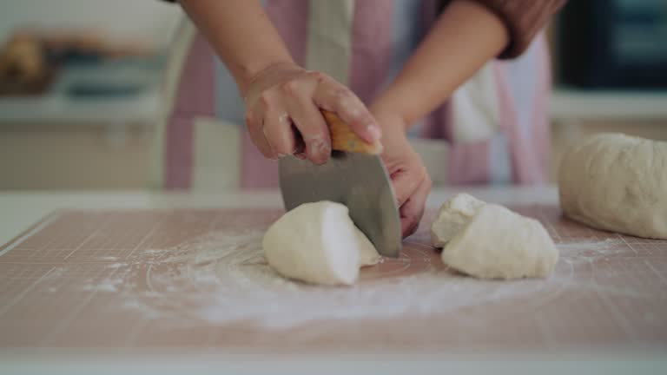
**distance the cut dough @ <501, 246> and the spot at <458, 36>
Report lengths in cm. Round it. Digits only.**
28

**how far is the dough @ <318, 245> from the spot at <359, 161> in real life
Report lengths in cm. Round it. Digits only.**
7

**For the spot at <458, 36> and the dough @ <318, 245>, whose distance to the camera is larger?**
spot at <458, 36>

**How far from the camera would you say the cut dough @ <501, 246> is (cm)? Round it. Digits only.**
72

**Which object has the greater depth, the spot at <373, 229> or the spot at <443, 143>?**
spot at <443, 143>

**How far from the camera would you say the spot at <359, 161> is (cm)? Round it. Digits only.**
75

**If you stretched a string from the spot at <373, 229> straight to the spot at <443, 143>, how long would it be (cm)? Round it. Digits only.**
32

